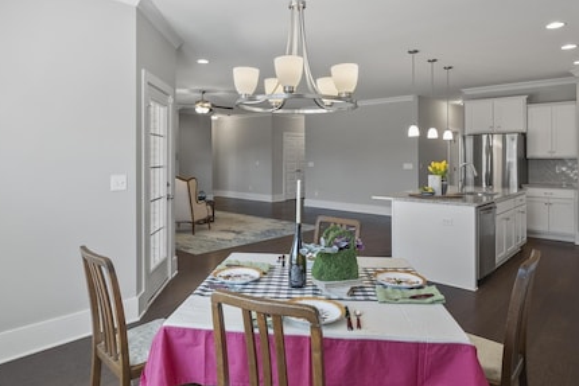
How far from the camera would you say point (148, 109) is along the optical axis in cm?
331

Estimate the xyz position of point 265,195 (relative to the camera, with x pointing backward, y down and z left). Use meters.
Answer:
(-10.93, 0.04, 0.66)

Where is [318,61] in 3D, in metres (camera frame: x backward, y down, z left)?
(-5.07, -1.75, -0.38)

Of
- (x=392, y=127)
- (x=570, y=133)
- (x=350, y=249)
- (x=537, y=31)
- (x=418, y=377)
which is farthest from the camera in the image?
(x=392, y=127)

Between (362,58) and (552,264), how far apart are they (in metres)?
3.46

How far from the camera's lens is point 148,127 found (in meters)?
3.32

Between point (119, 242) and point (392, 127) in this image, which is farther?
point (392, 127)

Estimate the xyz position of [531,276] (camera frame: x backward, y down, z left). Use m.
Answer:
(-1.70, 0.34, -1.00)

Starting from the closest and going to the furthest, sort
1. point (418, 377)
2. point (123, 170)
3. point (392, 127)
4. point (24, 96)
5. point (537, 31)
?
1. point (418, 377)
2. point (24, 96)
3. point (123, 170)
4. point (537, 31)
5. point (392, 127)

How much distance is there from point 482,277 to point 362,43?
287 cm

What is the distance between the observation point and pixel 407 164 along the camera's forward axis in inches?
330

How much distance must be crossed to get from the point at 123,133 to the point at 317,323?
8.07ft

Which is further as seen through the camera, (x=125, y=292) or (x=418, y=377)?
(x=125, y=292)

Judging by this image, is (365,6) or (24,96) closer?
(24,96)

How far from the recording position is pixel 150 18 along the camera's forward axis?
10.9ft

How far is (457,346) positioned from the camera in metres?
1.42

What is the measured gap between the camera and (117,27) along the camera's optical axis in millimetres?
2925

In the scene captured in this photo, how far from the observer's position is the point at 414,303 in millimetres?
1729

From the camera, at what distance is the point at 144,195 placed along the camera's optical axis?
3.33 meters

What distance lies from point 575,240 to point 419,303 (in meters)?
5.72

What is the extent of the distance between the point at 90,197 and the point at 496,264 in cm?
421

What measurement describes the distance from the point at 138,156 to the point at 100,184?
0.38 m

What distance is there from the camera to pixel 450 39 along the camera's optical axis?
4.25 m
